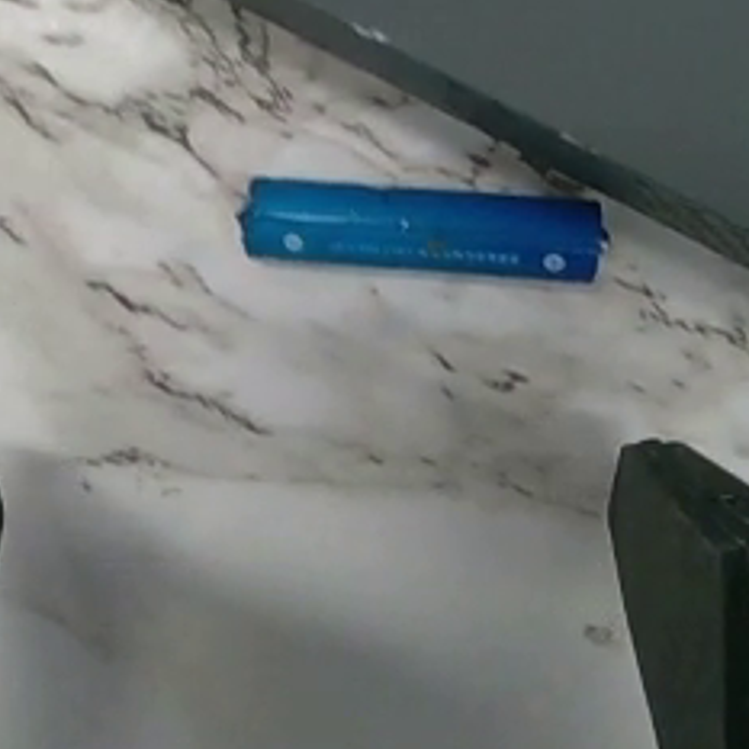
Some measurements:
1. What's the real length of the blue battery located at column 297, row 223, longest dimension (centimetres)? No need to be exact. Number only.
4
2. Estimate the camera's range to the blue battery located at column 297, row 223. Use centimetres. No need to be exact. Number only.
15
